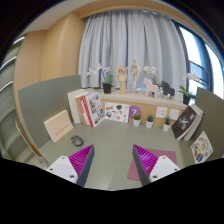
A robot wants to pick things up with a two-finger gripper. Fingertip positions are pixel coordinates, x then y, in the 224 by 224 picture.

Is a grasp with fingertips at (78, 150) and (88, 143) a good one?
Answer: No

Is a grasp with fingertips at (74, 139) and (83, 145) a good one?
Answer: No

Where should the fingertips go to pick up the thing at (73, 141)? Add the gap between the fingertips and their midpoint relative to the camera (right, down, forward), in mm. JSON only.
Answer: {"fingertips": [[72, 145], [84, 140]], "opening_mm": 83, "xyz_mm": [-209, 194, 491]}

